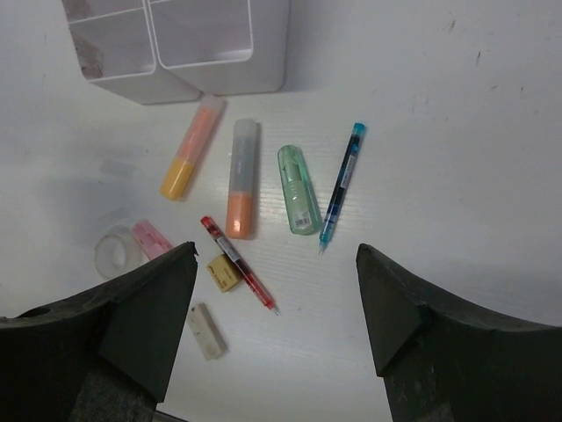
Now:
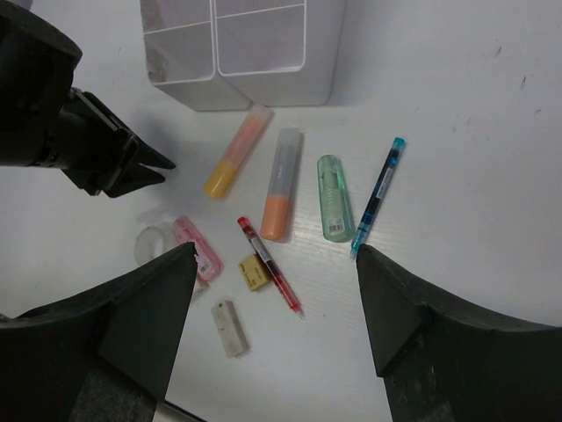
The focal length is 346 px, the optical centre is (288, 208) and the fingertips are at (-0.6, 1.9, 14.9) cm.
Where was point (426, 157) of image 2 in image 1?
[387, 141]
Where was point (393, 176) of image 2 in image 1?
[356, 163]
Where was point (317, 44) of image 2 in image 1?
[265, 28]
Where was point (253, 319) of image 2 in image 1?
[228, 320]
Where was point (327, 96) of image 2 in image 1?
[280, 82]
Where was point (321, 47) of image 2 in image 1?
[270, 31]
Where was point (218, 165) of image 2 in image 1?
[173, 164]
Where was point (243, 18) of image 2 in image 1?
[180, 2]
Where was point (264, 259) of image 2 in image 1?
[233, 259]
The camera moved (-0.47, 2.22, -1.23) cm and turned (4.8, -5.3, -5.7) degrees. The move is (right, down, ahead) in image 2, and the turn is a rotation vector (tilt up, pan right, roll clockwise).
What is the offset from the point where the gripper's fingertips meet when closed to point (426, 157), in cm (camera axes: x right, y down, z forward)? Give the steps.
In image 1: (387, 141)
Lens distortion: small
Without the rotation = (387, 141) rotated by (-4.8, 5.3, 5.7) degrees = (426, 181)
Shift in y = 181 - 157 = 24 px
Pixels from centre = 181 - 208 = -27 px
Depth = (focal length * move down - pixels from centre * move ahead) / shift = (346 * 2.22 - (-27) * (-1.23)) / 24 = (768.12 - 33.21) / 24 = 734.91 / 24 = 30.6 cm
Right of the camera = (x - centre x) * depth / focal length = (426 - 288) * 30.6 / 346 = 12.2 cm
Down from the camera = (y - centre y) * depth / focal length = (157 - 208) * 30.6 / 346 = -4.5 cm
Offset = (right, down, depth) - fingertips = (12.2, -4.5, 30.6) - (-0.6, 1.9, 14.9) = (12.8, -6.4, 15.7) cm
Between the fingers? no
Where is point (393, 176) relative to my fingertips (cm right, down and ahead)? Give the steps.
In image 1: (356, 163)
Lens distortion: small
Without the rotation = (356, 163) rotated by (-4.8, 5.3, 5.7) degrees = (392, 200)
Shift in y = 200 - 176 = 24 px
Pixels from centre = 200 - 208 = -8 px
Depth = (focal length * move down - pixels from centre * move ahead) / shift = (346 * 2.22 - (-8) * (-1.23)) / 24 = (768.12 - 9.84) / 24 = 758.28 / 24 = 31.6 cm
Right of the camera = (x - centre x) * depth / focal length = (393 - 288) * 31.6 / 346 = 9.6 cm
Down from the camera = (y - centre y) * depth / focal length = (176 - 208) * 31.6 / 346 = -2.9 cm
Offset = (right, down, depth) - fingertips = (9.6, -2.9, 31.6) - (-0.6, 1.9, 14.9) = (10.2, -4.8, 16.7) cm
Between the fingers? no
